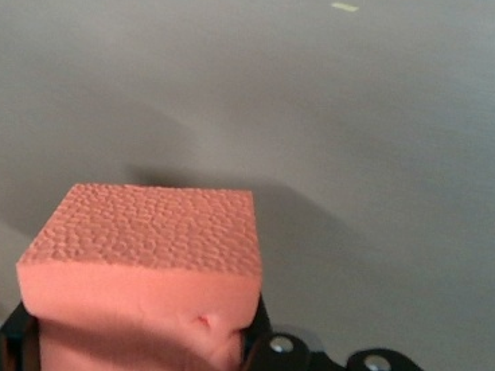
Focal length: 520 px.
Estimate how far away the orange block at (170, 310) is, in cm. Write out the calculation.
Physical span ~ 5.6 cm
Opposite edges: (28, 310), (254, 310)
Span in pixels = 254 - 28 = 226 px
Depth = focal length * physical span / span in pixels = 520 * 5.6 / 226 = 12.9 cm
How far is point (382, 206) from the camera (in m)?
0.21
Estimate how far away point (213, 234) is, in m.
0.14
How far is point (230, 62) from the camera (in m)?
0.20
